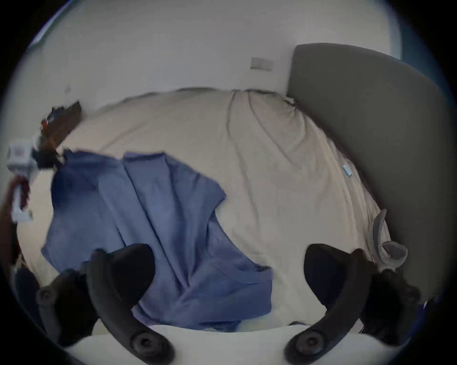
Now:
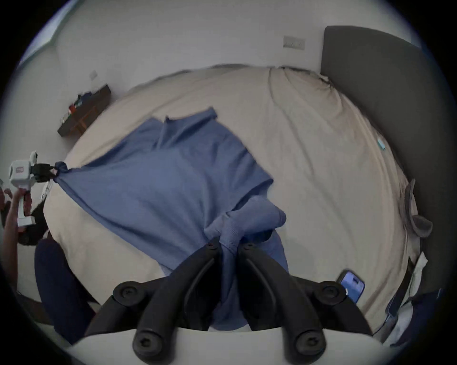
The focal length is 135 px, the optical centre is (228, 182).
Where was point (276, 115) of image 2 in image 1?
[226, 151]
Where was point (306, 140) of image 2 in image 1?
[256, 181]
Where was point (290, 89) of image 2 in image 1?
[249, 117]
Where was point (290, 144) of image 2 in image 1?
[235, 188]
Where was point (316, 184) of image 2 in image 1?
[260, 236]
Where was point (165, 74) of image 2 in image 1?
[133, 96]
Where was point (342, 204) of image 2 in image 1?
[291, 254]
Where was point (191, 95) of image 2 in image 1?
[147, 126]
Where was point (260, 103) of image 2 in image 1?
[213, 136]
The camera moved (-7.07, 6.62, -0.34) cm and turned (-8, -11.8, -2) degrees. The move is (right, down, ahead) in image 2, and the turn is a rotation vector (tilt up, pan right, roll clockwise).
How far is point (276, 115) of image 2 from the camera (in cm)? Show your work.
In image 1: (226, 151)
Lens distortion: too large to triangulate
Estimated depth ≈ 36.6 cm
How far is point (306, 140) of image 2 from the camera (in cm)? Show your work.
In image 1: (256, 181)
Lens distortion: too large to triangulate
Estimated depth ≈ 30.0 cm
